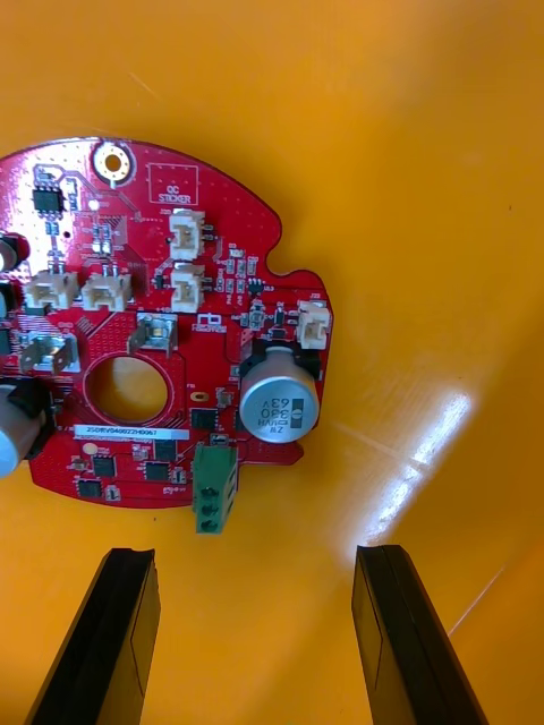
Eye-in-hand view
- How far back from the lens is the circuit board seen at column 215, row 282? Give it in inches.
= 3.7
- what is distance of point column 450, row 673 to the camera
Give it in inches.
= 2.7
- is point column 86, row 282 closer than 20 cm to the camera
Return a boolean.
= true
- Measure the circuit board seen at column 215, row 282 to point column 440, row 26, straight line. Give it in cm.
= 7.1
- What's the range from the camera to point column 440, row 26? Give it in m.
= 0.092
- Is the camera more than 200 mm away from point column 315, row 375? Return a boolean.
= false
